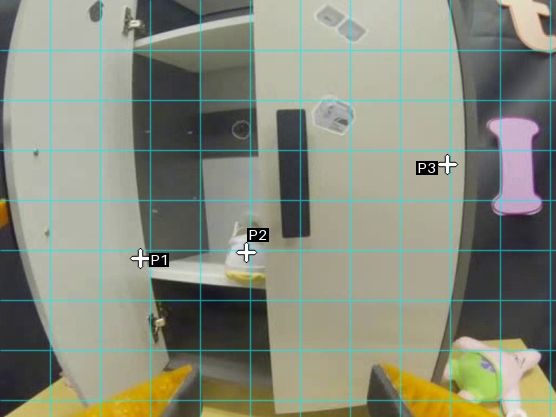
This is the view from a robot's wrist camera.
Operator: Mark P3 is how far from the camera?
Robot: Looking through the camera, mark P3 is about 15.7 inches away.
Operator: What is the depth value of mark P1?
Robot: Seen from the camera, mark P1 lies at a depth of 21.2 inches.
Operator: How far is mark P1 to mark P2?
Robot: Between mark P1 and mark P2, the distance is 7.4 inches.
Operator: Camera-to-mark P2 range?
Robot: The camera is separated from mark P2 by 19.6 inches.
